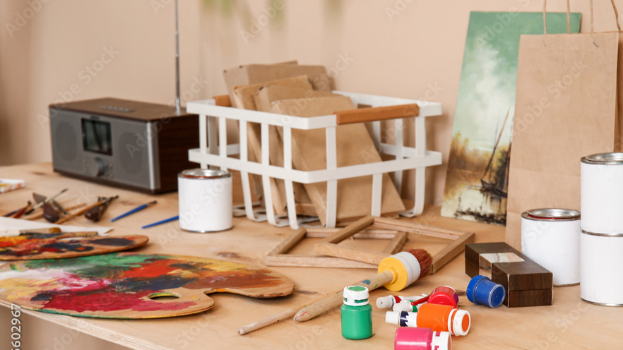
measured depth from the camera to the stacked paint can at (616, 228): 1.39 m
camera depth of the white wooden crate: 1.77 m
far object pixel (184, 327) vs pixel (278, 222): pixel (278, 222)
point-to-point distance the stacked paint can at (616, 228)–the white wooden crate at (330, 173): 0.52 m
